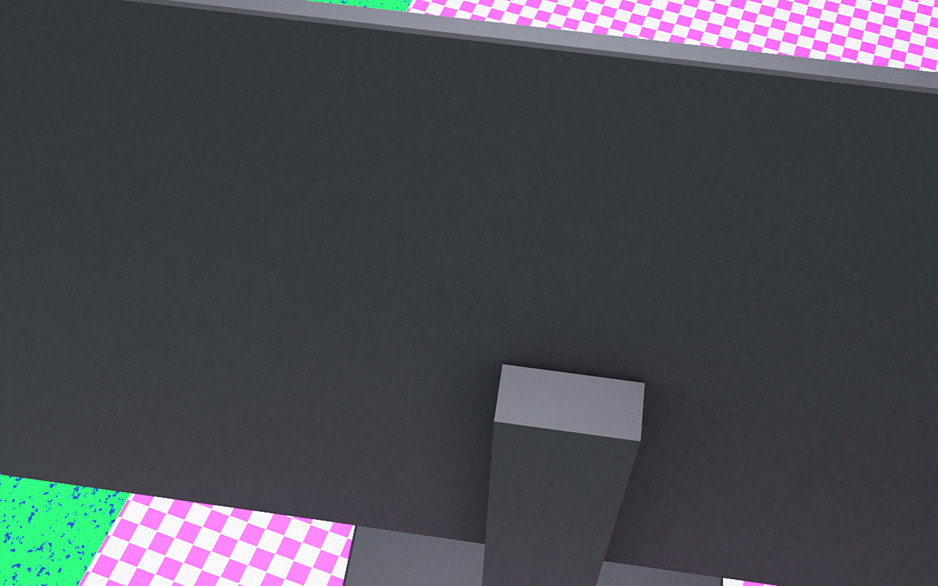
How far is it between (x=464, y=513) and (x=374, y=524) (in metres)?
0.06

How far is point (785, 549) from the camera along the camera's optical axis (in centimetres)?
56.7

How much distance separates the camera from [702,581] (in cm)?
68.9

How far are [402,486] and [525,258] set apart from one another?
208 mm

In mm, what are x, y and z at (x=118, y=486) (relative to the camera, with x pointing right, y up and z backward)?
(-185, -102, -623)

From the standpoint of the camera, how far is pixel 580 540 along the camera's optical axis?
52.7 cm

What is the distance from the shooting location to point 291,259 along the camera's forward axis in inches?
16.52

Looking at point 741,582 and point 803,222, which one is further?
point 741,582

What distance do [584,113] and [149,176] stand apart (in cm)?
15.0

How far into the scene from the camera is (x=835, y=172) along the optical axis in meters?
0.34

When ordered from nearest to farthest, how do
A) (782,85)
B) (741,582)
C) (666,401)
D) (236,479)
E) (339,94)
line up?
(782,85), (339,94), (666,401), (236,479), (741,582)

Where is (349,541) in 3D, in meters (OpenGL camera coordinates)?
(-0.072, -0.150, -0.710)

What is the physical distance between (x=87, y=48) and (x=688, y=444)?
0.29 metres

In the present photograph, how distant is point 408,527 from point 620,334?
229 mm

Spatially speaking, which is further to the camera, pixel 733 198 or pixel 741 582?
pixel 741 582

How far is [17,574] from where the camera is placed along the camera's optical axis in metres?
1.65

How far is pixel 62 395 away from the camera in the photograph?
1.774 ft

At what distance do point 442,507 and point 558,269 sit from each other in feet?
0.72

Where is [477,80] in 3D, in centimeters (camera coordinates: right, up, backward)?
(0.2, 5.9, -33.1)

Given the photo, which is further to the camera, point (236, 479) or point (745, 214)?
point (236, 479)

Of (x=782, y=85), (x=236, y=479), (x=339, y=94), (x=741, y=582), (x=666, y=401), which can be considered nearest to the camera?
(x=782, y=85)

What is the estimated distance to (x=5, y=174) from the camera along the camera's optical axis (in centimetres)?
40.1

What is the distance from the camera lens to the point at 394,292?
428 mm
